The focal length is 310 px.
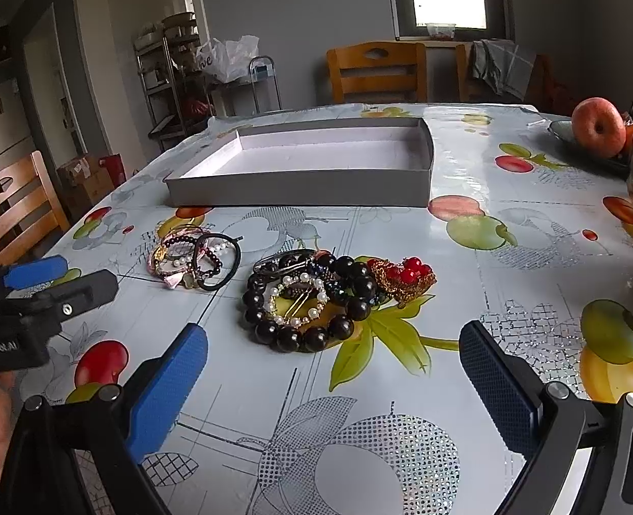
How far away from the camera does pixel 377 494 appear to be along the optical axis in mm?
102

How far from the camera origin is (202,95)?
94.12 inches

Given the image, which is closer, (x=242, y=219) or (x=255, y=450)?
(x=255, y=450)

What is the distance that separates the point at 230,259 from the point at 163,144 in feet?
8.882

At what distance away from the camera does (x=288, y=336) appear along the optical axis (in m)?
0.167

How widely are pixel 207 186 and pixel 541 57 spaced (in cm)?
125.1

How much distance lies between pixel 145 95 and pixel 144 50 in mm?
404

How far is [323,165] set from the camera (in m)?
0.372

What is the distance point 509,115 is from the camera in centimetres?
48.3

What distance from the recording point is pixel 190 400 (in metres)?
0.153

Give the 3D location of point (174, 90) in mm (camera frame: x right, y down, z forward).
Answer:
(-1144, -1296, 2033)

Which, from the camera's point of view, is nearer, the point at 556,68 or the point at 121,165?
the point at 556,68

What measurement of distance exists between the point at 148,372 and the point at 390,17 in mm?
1458

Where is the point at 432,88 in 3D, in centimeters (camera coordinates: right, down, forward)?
(48.7, -71.1, 111.8)

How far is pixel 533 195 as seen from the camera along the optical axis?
0.853 feet

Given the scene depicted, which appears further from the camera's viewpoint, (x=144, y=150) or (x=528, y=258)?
(x=144, y=150)

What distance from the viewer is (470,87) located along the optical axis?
3.157ft

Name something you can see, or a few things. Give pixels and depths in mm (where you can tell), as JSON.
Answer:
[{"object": "black hair tie", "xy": [237, 252]}, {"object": "shallow grey box", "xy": [304, 186], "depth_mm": 285}, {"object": "red-gold ornament", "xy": [403, 278], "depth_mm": 183}]
